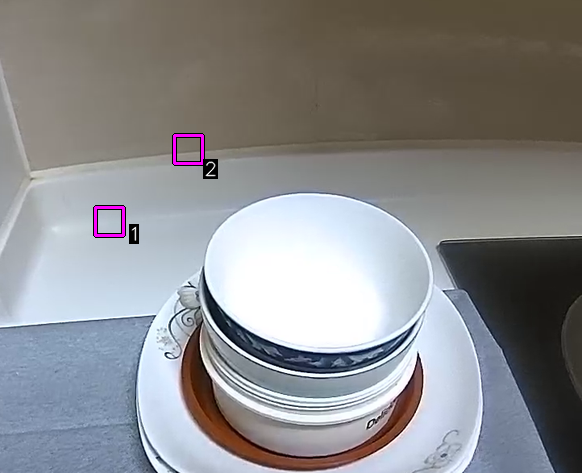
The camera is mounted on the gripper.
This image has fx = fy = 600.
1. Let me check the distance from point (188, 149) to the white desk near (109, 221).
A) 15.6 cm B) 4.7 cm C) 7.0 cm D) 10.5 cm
D
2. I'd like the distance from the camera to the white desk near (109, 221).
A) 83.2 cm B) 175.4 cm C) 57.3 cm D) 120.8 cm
C
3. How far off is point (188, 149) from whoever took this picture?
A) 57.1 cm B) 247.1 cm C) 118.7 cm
A
